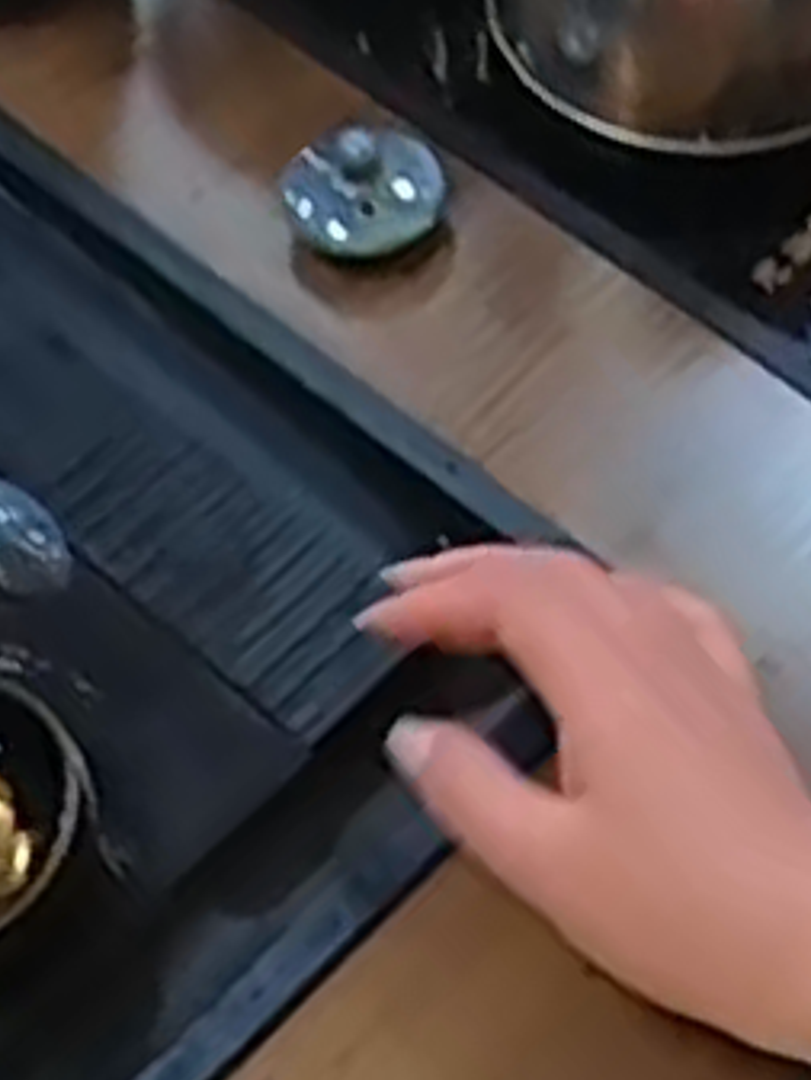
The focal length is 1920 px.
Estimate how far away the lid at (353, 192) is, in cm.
60.4
